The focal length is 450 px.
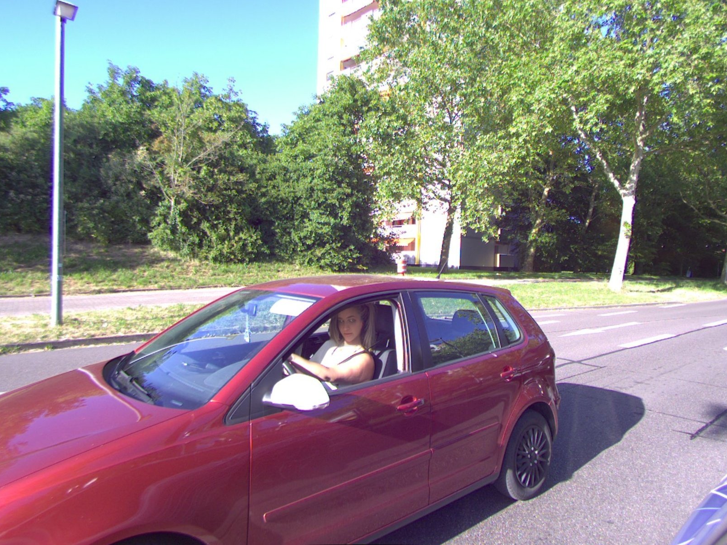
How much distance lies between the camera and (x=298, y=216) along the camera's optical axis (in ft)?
73.2

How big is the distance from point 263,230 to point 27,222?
9.41 metres

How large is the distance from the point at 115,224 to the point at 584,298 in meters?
19.7

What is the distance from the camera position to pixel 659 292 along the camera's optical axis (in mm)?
22072

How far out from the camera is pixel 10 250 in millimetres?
16372

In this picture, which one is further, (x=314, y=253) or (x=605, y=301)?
(x=314, y=253)

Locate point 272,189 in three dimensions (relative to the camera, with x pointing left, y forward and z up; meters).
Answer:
(4.43, 21.97, 3.91)

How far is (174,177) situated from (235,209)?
282 centimetres

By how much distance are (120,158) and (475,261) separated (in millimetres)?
34692

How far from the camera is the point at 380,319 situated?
4.07m

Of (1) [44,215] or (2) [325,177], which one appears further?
(2) [325,177]

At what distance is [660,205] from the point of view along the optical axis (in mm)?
41549

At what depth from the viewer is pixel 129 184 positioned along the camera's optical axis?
1936 cm

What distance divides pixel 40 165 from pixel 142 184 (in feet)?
13.0

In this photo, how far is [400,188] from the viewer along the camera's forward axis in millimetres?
21569

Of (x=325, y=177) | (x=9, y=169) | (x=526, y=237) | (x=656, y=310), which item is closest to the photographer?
(x=656, y=310)

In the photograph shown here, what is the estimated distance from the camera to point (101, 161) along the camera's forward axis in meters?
21.1

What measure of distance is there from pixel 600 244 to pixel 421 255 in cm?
1701

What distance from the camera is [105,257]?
17.4m

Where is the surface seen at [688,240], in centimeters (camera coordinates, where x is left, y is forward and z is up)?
(-3407, 4737, 319)

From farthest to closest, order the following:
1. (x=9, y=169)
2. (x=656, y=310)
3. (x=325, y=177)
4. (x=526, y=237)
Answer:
1. (x=526, y=237)
2. (x=325, y=177)
3. (x=9, y=169)
4. (x=656, y=310)

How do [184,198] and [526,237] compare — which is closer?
[184,198]

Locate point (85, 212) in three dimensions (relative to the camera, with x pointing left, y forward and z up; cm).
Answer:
(1126, 1822, 234)
